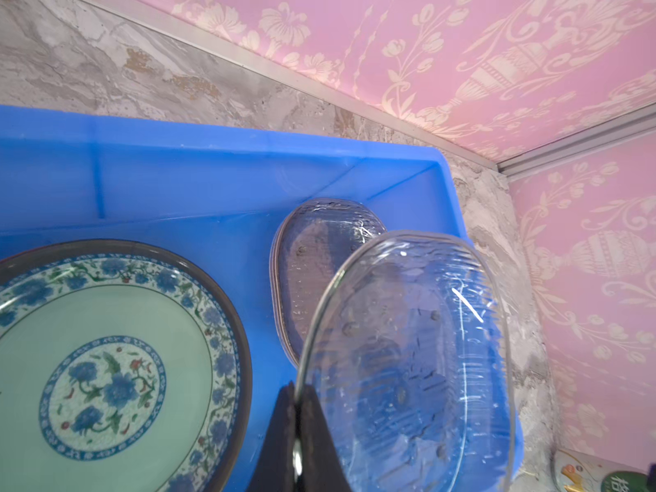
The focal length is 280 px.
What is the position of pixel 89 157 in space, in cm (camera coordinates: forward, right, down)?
(9.6, -9.1, -3.2)

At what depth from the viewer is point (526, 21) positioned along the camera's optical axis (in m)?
0.311

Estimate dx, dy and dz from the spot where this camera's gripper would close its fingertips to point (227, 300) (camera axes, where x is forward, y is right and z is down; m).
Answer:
(0.077, -0.054, -0.017)

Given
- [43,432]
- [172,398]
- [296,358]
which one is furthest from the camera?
[296,358]

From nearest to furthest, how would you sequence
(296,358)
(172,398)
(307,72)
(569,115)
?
(172,398) → (296,358) → (307,72) → (569,115)

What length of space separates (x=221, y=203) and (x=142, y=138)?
0.289 ft

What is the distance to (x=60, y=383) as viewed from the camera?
0.402 ft

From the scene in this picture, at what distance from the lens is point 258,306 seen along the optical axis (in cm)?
21.5

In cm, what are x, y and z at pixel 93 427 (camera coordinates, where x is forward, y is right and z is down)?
(12.7, -11.7, 8.5)

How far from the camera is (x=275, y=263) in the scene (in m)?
0.198

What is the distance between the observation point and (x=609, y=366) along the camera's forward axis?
0.560 meters

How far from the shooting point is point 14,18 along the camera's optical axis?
15.2 cm

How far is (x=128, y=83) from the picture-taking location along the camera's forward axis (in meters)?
0.187

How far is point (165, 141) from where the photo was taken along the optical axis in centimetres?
10.6

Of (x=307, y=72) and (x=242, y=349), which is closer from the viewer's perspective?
(x=242, y=349)

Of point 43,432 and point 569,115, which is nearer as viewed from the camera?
point 43,432

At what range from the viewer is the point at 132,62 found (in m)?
0.192

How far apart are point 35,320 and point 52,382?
2.9 cm

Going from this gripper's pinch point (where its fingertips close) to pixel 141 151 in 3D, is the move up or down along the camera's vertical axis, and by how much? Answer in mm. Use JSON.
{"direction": "up", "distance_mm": 85}

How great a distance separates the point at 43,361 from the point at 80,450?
4.4 centimetres

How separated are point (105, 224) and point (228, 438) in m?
0.141

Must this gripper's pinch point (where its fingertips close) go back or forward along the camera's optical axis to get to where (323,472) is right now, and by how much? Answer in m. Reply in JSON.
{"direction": "back", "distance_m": 0.034}

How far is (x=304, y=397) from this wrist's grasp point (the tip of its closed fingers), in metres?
0.012

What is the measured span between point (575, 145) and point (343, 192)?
22.79 inches

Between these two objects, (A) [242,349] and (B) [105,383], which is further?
(A) [242,349]

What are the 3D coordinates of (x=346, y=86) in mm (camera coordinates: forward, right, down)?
(360, 23, -194)

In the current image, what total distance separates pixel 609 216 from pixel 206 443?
730 millimetres
